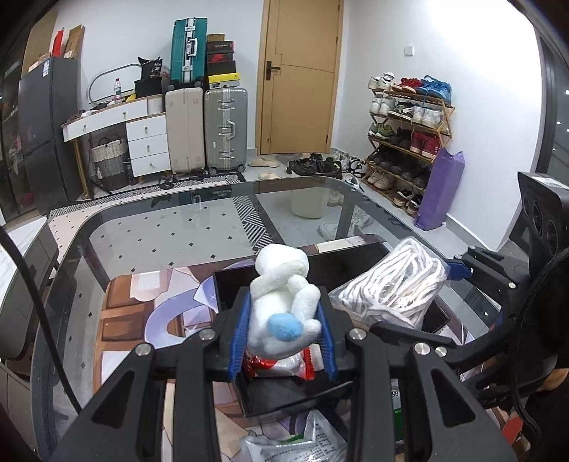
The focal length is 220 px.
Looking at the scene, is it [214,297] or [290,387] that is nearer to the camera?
[290,387]

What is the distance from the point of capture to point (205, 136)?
1.555 meters

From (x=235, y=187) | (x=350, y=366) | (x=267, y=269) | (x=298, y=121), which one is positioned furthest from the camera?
(x=298, y=121)

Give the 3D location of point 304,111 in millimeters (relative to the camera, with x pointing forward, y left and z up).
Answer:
(2149, -232, 1395)

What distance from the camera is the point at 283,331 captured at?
0.282 ft

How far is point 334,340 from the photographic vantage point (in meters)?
0.075

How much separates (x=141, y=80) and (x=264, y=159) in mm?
1405

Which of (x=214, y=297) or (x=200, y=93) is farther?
(x=200, y=93)

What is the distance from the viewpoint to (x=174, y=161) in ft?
5.096

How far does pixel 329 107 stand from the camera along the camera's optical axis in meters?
2.210

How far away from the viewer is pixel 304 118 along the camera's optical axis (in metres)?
2.202

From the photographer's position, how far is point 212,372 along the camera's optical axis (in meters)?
0.063

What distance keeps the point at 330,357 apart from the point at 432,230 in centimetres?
157.3

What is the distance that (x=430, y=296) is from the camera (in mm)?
126

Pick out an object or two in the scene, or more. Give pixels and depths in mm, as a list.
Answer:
- black open box (366, 259): 225 mm
- blue pompom (284, 327): 86 mm

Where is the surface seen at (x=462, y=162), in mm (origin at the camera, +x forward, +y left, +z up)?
(1023, -1187, 492)

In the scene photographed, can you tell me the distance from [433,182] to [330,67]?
1.797 m

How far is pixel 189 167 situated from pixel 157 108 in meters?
0.586
